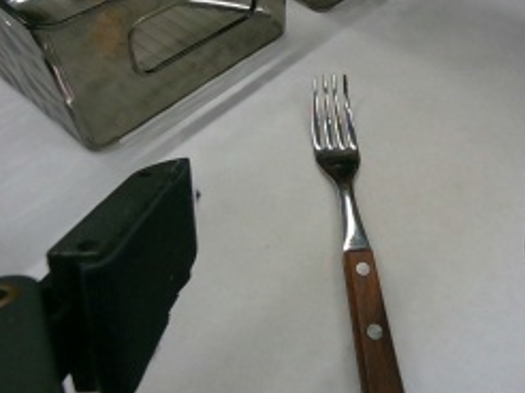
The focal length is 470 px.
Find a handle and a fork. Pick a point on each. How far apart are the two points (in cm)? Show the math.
Handle: pixel (378, 366), depth ≈ 17.0 cm
Fork: pixel (333, 139), depth ≈ 25.5 cm
Difference in the image plane ≈ 8.7 cm
Depth difference = 25.5 − 17.0 = 8.5 cm
Total distance = √(difference in the image plane² + depth difference²) = √(8.7² + 8.5²) = 12.2 cm
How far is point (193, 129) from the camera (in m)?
0.254
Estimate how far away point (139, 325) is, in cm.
7.3
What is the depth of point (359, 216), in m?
0.220
